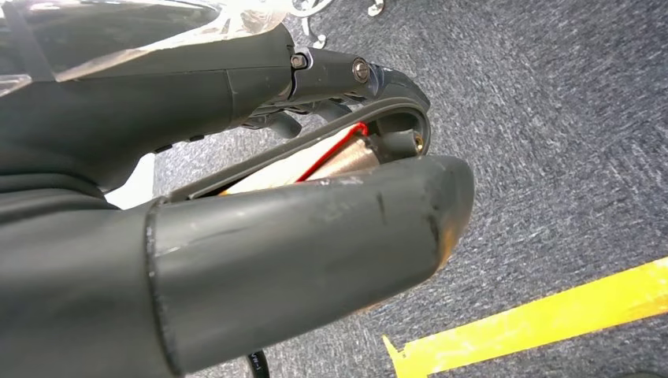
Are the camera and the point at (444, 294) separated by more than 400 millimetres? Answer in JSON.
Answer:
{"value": true}
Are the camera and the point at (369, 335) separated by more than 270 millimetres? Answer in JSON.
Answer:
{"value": true}
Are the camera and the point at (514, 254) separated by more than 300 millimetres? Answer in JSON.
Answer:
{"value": true}
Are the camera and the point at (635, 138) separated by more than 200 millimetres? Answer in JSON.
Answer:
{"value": true}
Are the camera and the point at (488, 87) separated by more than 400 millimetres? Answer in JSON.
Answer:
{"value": true}
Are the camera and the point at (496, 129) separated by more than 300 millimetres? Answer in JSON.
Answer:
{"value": true}
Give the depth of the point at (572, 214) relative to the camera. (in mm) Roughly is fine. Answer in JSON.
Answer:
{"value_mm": 466}
